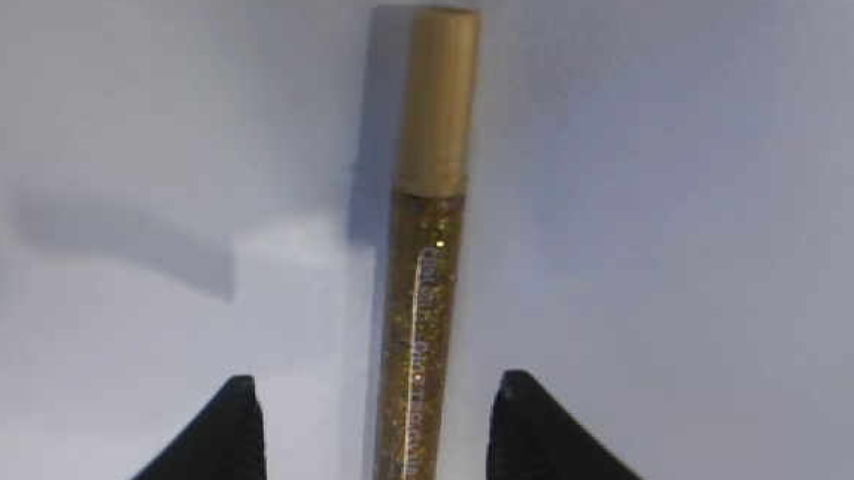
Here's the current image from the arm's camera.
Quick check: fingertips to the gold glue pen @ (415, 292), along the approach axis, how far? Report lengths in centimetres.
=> 2.6cm.
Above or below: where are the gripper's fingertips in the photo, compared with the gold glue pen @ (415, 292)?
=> Below.
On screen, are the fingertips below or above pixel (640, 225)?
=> Below.
